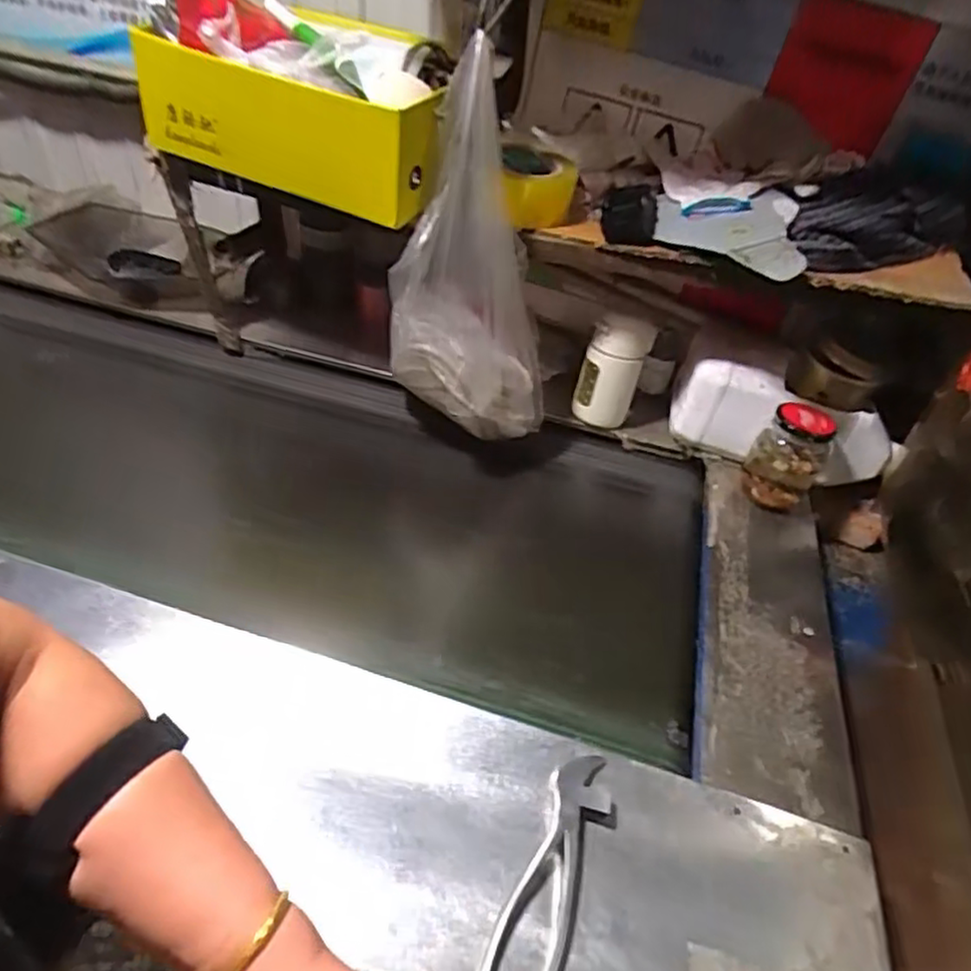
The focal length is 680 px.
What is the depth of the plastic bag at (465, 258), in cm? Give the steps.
Endpoints: (475, 30), (519, 436)
Physical size ≈ 45.1 cm
Apparent size = √((519 − 475)² + (436 − 30)²) = 408 px
Distance from the camera = focal length × physical size / apparent size = 680 × 45.1 / 408 = 75.2 cm
